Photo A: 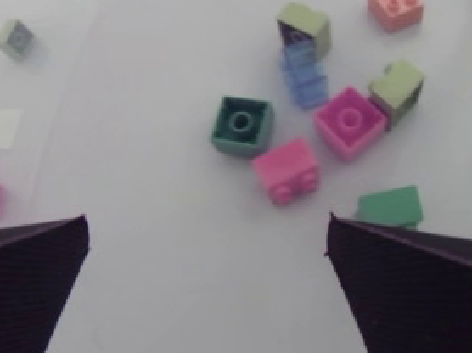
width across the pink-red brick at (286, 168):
3.2cm
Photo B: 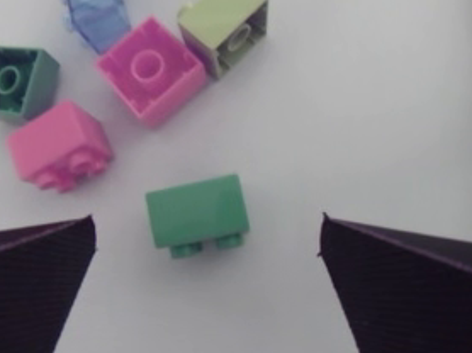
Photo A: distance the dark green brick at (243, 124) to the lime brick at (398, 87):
9.8cm
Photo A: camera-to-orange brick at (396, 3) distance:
23.9cm
